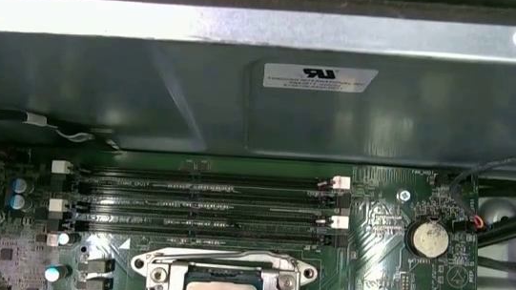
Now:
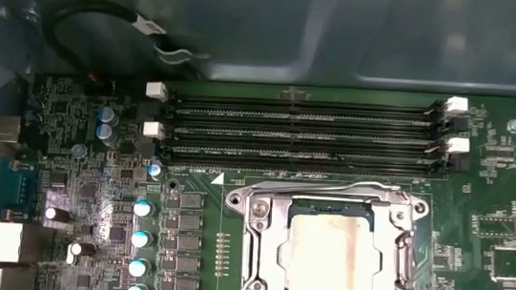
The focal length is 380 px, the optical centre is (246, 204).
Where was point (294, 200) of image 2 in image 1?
[190, 267]
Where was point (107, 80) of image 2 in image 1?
[21, 151]
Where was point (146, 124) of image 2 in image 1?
[51, 201]
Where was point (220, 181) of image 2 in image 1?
[127, 246]
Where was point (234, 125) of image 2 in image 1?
[139, 194]
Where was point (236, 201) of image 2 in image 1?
[139, 266]
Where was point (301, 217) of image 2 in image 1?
[195, 284]
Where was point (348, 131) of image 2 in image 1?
[245, 201]
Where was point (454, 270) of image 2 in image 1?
out of view
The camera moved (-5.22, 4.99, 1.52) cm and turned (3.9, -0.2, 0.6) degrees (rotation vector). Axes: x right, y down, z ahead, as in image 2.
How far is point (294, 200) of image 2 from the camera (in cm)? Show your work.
In image 1: (190, 267)
Lens distortion: small
Without the rotation = (190, 267) rotated by (-3.9, 0.2, -0.6) degrees = (191, 294)
Parallax in x = 191 - 294 = -103 px
Pixels from centre = 191 - 246 = -55 px
Depth = (focal length * move right - pixels from centre * move ahead) / parallax = (380 * (-5.22) - (-55) * 1.52) / (-103) = (-1983.6 - (-83.6)) / (-103) = -1900 / (-103) = 18.4 cm
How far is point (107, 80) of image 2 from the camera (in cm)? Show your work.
In image 1: (21, 151)
Lens distortion: small
Without the rotation = (21, 151) rotated by (-3.9, 0.2, -0.6) degrees = (24, 180)
Parallax in y = 180 - 80 = 100 px
Pixels from centre = 180 - 204 = -24 px
Depth = (focal length * move down - pixels from centre * move ahead) / parallax = (380 * 4.99 - (-24) * 1.52) / 100 = (1896.2 - (-36.48)) / 100 = 1932.68 / 100 = 19.3 cm
